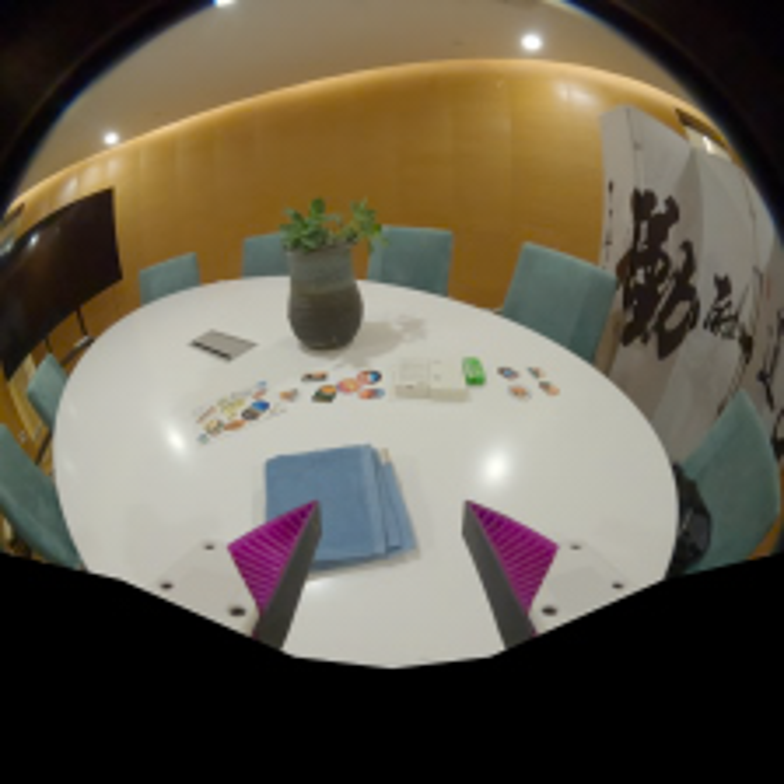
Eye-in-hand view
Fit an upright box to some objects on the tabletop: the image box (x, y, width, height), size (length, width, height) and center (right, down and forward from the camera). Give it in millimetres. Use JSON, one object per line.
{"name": "folded blue cloth", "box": [266, 444, 147, 123], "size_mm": [188, 166, 57], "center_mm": [-77, 161, 399]}

